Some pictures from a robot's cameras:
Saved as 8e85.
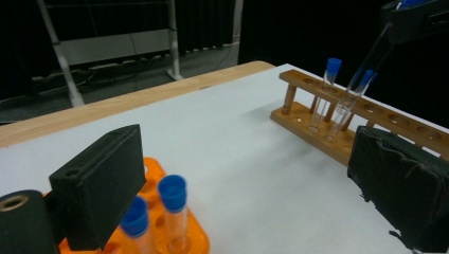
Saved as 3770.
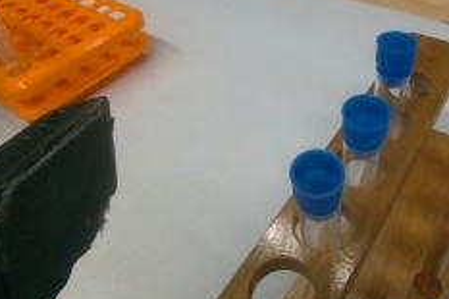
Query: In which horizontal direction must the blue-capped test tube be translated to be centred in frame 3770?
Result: Left.
